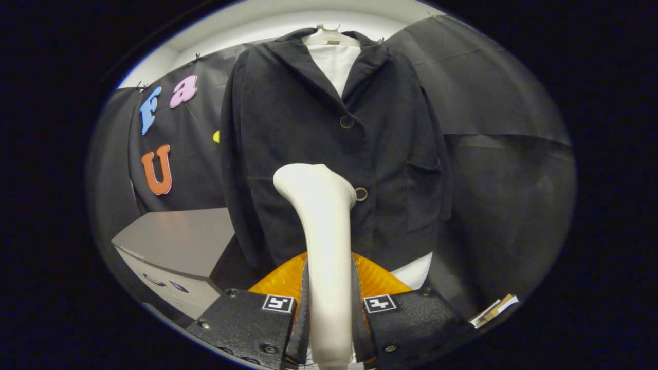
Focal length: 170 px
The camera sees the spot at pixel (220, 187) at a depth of 64.5 centimetres.
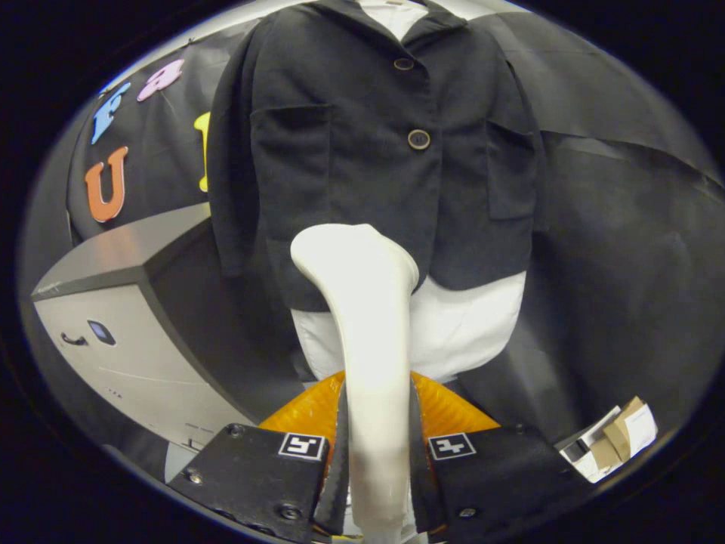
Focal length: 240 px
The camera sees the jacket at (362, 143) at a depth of 19.8 centimetres.
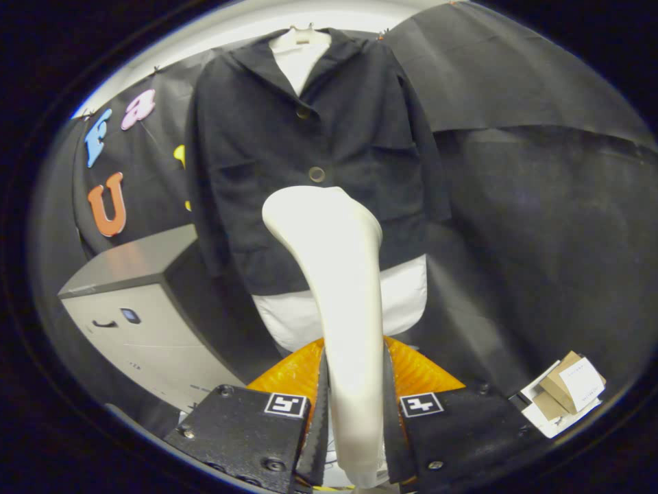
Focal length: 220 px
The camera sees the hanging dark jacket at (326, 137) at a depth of 30.2 centimetres.
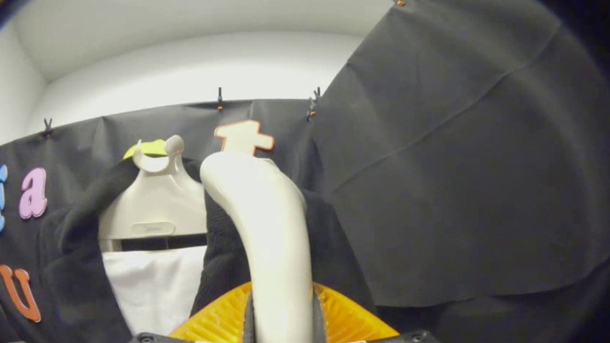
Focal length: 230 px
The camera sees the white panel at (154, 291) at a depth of 14.9 centimetres.
